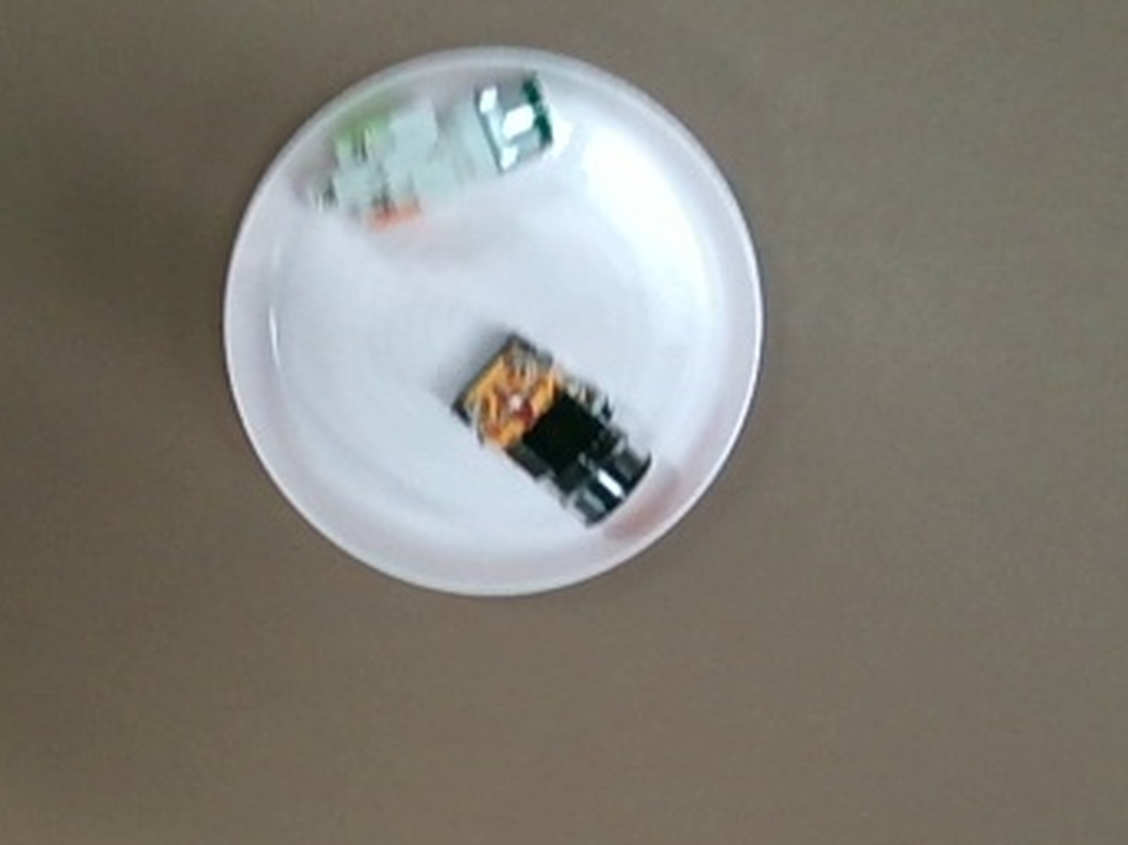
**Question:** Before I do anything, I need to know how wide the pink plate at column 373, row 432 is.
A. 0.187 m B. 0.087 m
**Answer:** A

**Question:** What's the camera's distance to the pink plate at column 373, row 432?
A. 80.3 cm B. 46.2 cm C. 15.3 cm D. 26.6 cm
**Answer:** B

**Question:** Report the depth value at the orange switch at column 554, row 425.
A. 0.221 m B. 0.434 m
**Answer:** B

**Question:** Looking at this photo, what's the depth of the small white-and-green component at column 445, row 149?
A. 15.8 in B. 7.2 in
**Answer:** A

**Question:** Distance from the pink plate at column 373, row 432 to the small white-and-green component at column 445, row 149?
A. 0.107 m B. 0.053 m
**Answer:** A

